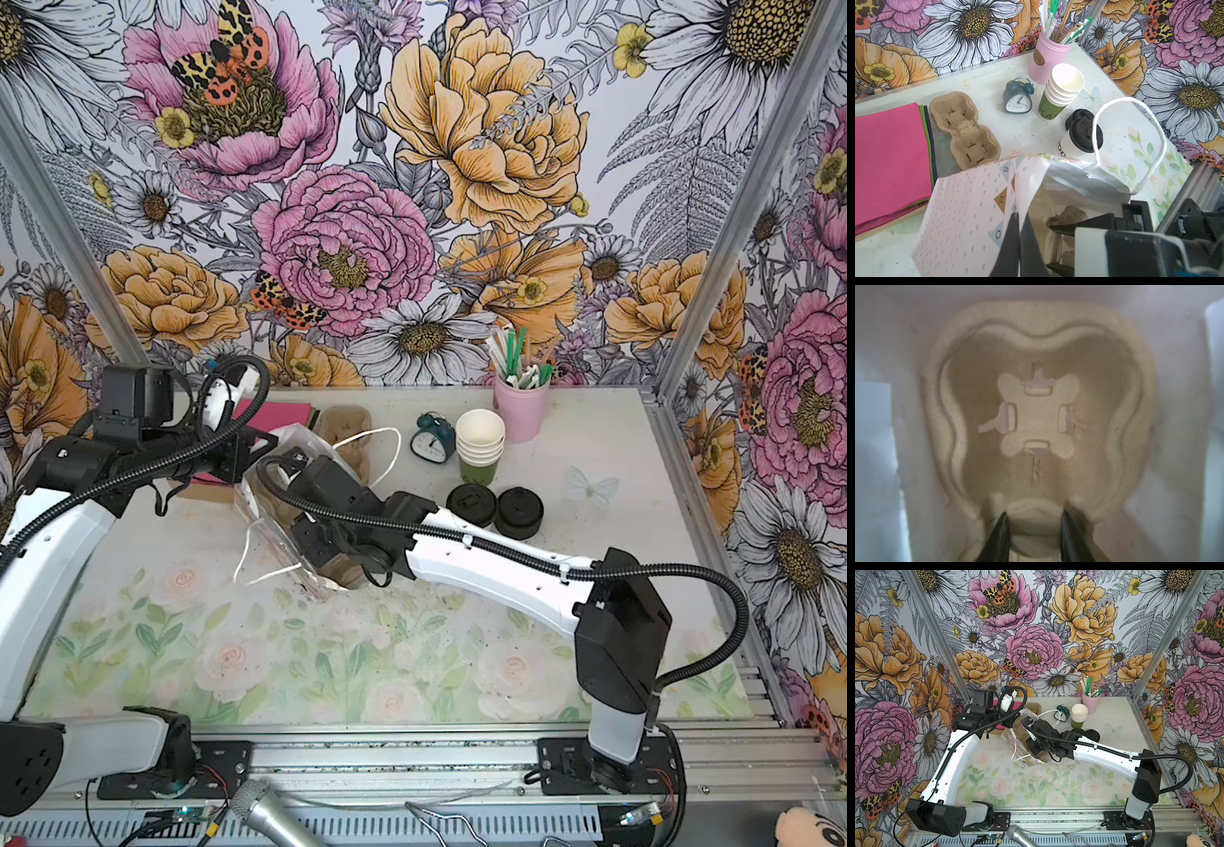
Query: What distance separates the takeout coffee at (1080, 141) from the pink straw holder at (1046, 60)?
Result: About 27.7 centimetres.
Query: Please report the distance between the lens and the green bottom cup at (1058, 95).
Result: About 40.6 centimetres.
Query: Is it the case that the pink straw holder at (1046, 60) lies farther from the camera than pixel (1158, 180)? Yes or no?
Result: No.
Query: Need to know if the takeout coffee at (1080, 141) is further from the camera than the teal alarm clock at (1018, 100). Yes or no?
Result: No.
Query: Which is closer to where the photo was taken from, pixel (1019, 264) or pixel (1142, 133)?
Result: Pixel (1019, 264).
